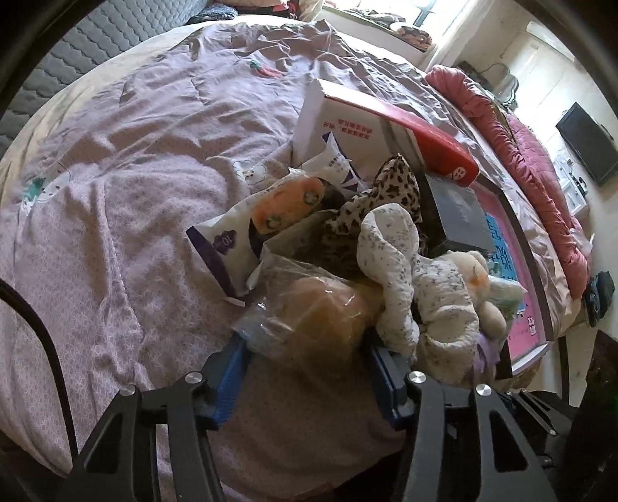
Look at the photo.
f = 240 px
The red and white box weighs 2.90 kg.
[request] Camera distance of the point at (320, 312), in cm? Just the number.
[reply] 9.7
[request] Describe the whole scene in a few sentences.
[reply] A black two-fingered gripper with blue inner pads reaches over a bed covered in a rumpled, pale purplish sheet. In front of it is a pile of things, including a round tan item in clear plastic, a printed packet, patterned fabric pieces, a soft toy and some boxes. A pink quilt, a window and a dark screen can be seen in the background.
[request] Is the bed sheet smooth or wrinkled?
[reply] The bed sheet is wrinkled.
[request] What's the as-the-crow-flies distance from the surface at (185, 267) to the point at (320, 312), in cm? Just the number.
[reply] 8.6
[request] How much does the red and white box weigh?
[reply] The red and white box weighs 2.90 kg.
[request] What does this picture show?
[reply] It shows a gripper held over a heap of assorted household items on a bed.
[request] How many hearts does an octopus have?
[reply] Three hearts
